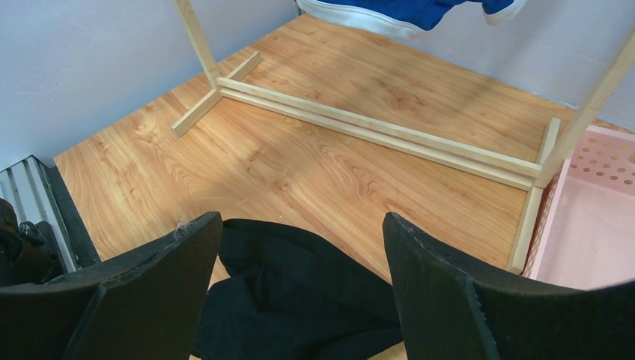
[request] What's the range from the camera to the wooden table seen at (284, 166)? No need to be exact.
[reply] about 54 centimetres
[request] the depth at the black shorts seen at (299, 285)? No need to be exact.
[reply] about 39 centimetres
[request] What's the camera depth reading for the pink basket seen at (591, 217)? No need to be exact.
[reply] about 40 centimetres
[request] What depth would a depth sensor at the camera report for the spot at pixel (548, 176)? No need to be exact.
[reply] about 40 centimetres
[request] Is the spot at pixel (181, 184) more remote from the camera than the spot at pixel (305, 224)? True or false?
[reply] true
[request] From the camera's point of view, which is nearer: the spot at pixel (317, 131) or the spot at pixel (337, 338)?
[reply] the spot at pixel (337, 338)
